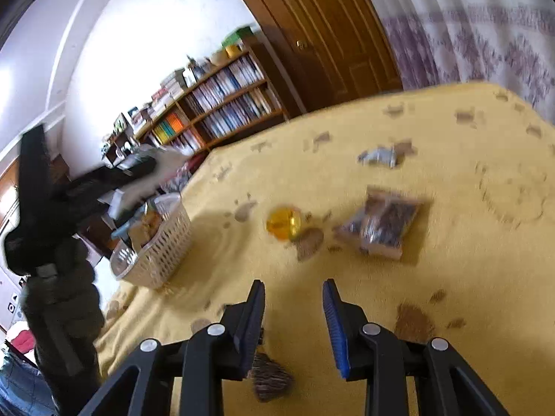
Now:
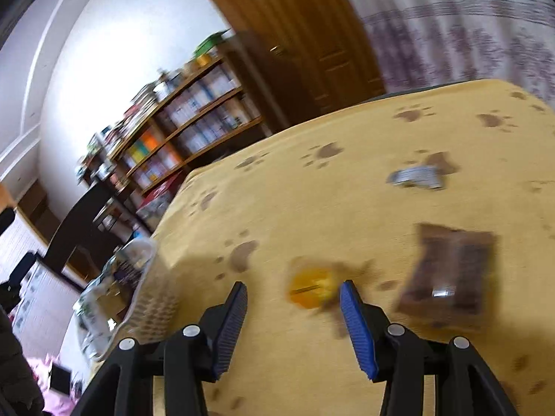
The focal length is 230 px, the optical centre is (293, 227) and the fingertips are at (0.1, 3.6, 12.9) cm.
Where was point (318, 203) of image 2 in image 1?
[305, 175]
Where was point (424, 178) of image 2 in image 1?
[387, 158]
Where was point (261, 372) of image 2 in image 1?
[243, 285]
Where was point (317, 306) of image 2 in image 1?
[287, 238]
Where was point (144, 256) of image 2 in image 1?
[168, 205]
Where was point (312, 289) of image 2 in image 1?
[283, 224]
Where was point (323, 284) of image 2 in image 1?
[291, 222]
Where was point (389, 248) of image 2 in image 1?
[346, 204]
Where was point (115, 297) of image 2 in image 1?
[143, 232]
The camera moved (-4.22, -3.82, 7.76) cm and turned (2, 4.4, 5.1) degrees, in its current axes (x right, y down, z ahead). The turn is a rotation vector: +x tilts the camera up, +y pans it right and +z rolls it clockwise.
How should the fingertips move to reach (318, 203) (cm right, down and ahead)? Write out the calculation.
Same point in image 1: (305, 175)
Lens distortion: small
Without the rotation = (305, 175) rotated by (-2, -4.4, -5.1) degrees = (283, 183)
Shift in x = 283 - 318 = -35 px
Pixels from centre = 283 - 293 = -10 px
Depth = (focal length * move right - pixels from centre * move ahead) / shift = (230 * (-4.22) - (-10) * 7.76) / (-35) = (-970.6 - (-77.6)) / (-35) = -893 / (-35) = 25.5 cm
Right of the camera = (x - centre x) * depth / focal length = (318 - 293) * 25.5 / 230 = 2.8 cm
Down from the camera = (y - centre y) * depth / focal length = (203 - 227) * 25.5 / 230 = -2.7 cm
Offset = (right, down, depth) - fingertips = (2.8, -2.7, 25.5) - (0.1, 3.6, 12.9) = (2.7, -6.3, 12.6) cm
If I closed now, would that point be between the fingertips? no
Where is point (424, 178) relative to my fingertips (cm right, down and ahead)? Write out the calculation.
Same point in image 1: (387, 158)
Lens distortion: too large to triangulate
Depth by eye ~ 19.4 cm
Right of the camera ~ 12.8 cm
Down from the camera ~ -4.8 cm
Offset = (right, down, depth) - fingertips = (12.8, -4.8, 19.4) - (0.1, 3.6, 12.9) = (12.7, -8.4, 6.5) cm
If I closed now, would that point be between the fingertips? no
